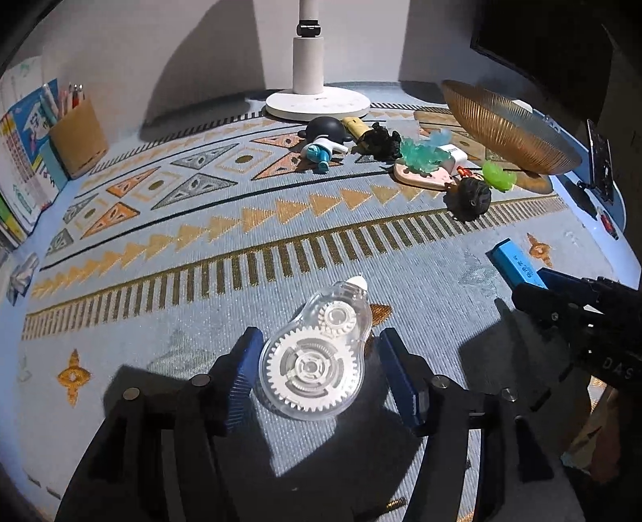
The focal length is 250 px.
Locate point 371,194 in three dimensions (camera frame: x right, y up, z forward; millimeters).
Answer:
(41, 55, 197)

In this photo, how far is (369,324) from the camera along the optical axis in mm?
123

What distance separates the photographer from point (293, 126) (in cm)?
28.2

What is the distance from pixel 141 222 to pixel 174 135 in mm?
198

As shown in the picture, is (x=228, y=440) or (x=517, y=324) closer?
(x=228, y=440)

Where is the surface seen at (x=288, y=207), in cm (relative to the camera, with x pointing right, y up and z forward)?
(-2.4, 4.1, 18.5)

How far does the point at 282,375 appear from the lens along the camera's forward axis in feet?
0.335

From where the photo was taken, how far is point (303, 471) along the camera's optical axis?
0.083 m

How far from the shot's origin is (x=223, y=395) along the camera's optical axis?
0.224 feet

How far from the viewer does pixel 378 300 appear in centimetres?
13.9

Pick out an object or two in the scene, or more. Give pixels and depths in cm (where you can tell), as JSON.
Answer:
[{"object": "clear correction-tape dispenser", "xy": [313, 354]}, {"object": "blue patterned mat", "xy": [199, 346], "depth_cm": 11.9}, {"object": "pencil holder", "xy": [78, 136]}]

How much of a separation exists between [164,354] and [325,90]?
0.421 meters

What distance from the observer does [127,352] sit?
11.1cm

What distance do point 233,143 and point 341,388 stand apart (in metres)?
0.272

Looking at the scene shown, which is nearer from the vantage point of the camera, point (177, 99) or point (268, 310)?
point (268, 310)

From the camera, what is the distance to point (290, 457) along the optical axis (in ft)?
0.286

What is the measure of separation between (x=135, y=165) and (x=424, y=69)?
562 millimetres

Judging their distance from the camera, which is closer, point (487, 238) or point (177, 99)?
point (487, 238)
